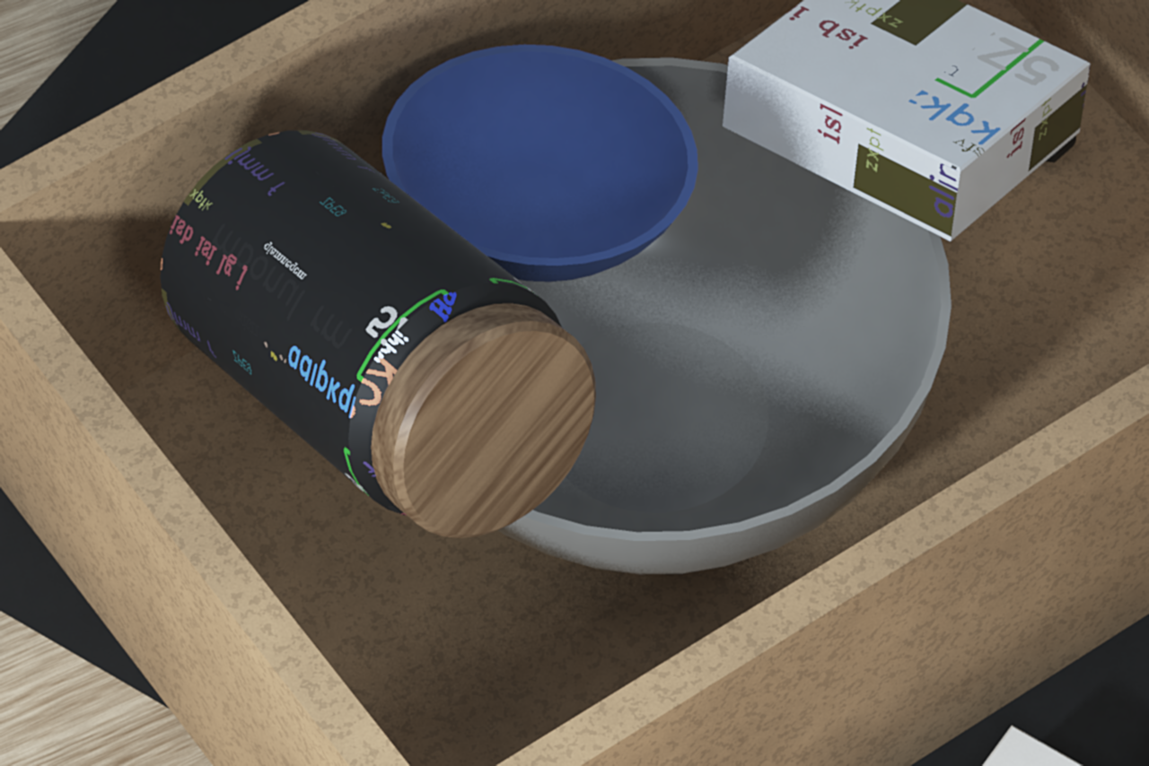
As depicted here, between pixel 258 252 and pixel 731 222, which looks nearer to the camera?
pixel 258 252

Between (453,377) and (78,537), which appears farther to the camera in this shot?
(78,537)

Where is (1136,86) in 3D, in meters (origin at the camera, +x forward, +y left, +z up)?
(1.529, -0.179, 0.094)

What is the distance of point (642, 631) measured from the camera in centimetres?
144.3

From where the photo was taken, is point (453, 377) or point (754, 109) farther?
point (754, 109)

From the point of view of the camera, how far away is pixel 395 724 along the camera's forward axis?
56.15 inches

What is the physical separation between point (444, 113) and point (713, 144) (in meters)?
0.090

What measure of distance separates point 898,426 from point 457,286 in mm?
156

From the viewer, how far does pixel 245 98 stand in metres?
1.423

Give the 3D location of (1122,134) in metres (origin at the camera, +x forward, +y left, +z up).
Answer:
(1.545, -0.176, 0.080)

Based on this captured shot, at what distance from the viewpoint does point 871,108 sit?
141.8 centimetres

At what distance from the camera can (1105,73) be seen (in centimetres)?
154.4

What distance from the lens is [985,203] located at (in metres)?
1.424

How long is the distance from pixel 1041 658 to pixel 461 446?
0.211 m

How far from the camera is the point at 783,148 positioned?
4.723 feet

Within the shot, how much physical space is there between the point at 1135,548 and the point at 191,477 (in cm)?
29.0

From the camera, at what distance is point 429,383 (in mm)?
1298
